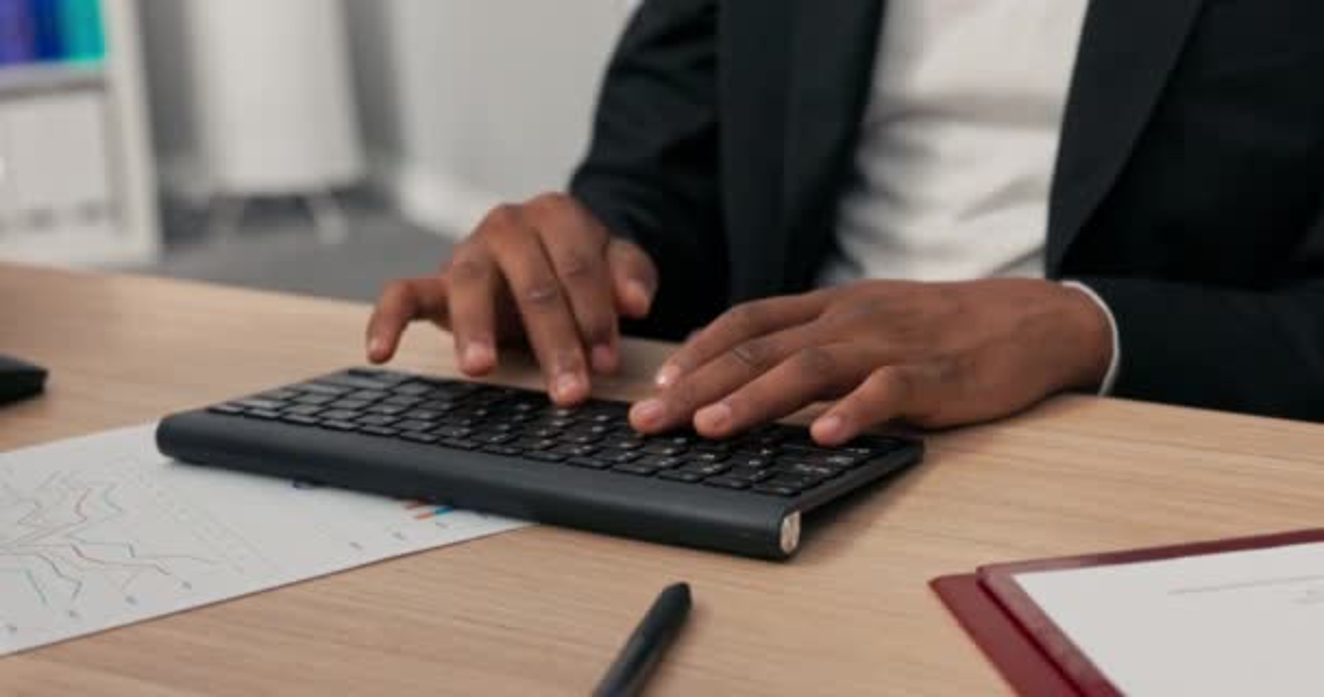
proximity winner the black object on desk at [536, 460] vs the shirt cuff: the black object on desk
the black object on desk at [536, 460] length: 0.269 meters
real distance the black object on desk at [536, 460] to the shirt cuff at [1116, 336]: 0.289 meters
